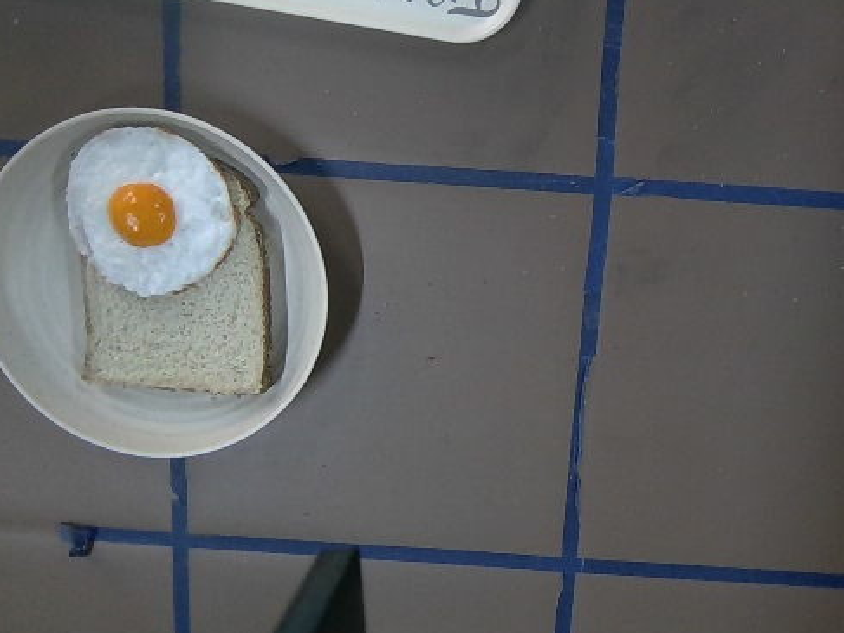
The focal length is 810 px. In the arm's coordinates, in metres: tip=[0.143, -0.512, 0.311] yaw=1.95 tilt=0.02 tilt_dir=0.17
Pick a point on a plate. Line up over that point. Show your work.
Plate: pixel (32, 266)
Where the gripper would land: (566, 297)
Offset right in the image ≈ -0.307 m
Offset up in the image ≈ 0.027 m
Image right, in the arm's axes = (cos(yaw), sin(yaw)) = (cos(1.95), sin(1.95)) = (-0.370, 0.929)
Image up, in the arm's axes = (-sin(yaw), cos(yaw)) = (-0.929, -0.370)
Move = offset right * image right + offset up * image up = -0.307 * (-0.370, 0.929) + 0.027 * (-0.929, -0.370) = (0.089, -0.295) m
Goal = tip + move = (0.143, -0.512) + (0.089, -0.295) = (0.232, -0.807) m
Length of the move = sqrt(0.089^2 + (-0.295)^2) = 0.308 m
Already lined up (within 0.02 m)? 0.308 >= 0.02, so no
